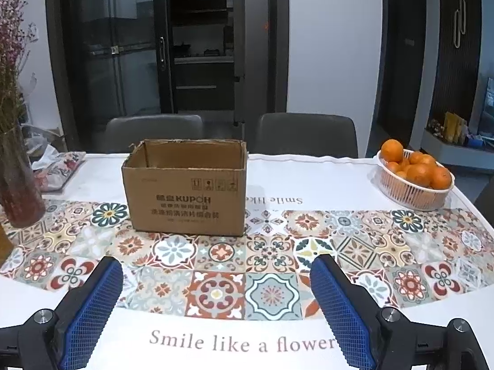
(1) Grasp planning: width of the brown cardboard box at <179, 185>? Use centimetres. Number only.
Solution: 22.7
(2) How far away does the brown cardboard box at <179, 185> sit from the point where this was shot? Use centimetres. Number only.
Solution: 49.4
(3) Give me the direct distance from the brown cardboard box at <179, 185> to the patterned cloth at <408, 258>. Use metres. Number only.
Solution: 0.489
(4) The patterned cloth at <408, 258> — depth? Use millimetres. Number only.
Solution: 453
